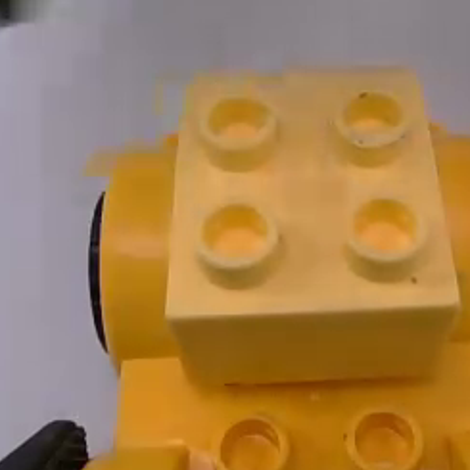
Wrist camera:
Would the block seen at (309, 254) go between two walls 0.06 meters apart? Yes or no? yes
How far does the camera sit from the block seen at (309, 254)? 8.9 centimeters
